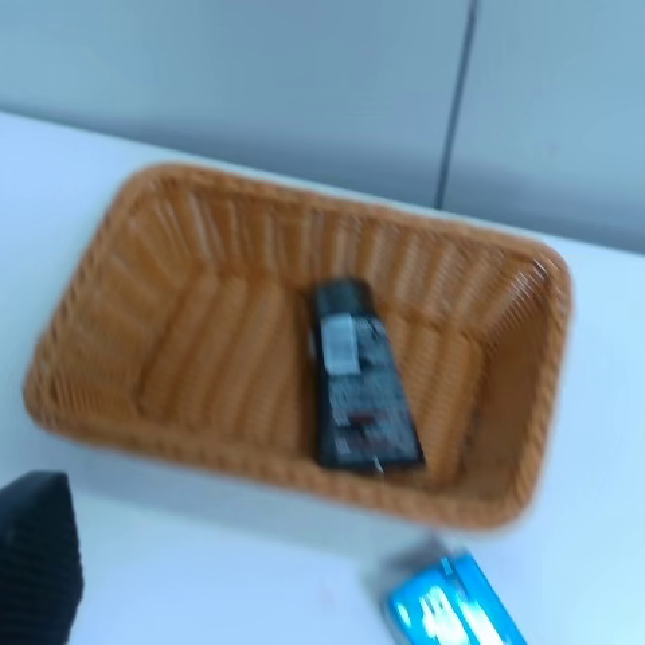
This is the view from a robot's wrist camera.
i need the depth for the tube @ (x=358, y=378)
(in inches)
About 19.8 inches from the camera.
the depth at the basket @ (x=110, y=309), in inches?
Roughly 20.3 inches from the viewpoint.
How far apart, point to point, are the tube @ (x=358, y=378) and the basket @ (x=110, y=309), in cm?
I'd say 16.3 centimeters.
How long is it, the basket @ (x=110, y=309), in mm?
297 millimeters.
